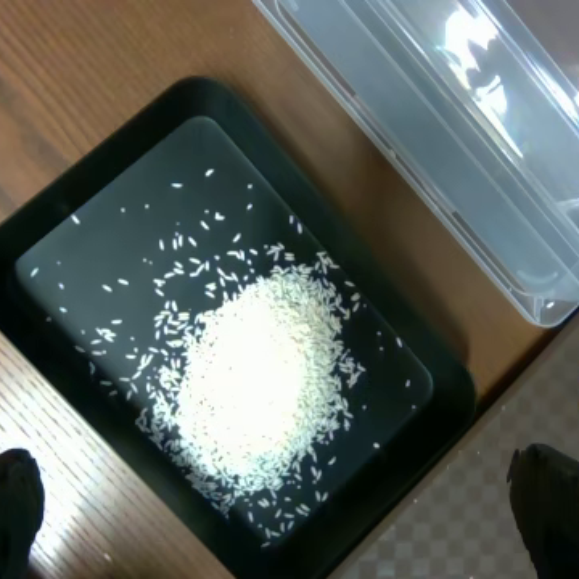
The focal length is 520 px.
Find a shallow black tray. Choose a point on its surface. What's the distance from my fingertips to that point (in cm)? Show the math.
Where the fingertips would meet: pixel (266, 475), depth ≈ 9.5 cm
Shallow black tray: pixel (417, 417), depth ≈ 35.6 cm
Forward = object depth - fingertip depth = 35.6 - 9.5 = 26.1 cm
Right of the fingertips ≈ 10.0 cm
Down from the fingertips ≈ 5.2 cm
Total distance = √(forward² + right² + down²) = √(26.1² + 10.0² + 5.2²) = 28.4 cm
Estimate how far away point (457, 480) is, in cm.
36.1
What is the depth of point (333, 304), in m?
0.350
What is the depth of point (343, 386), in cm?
35.0
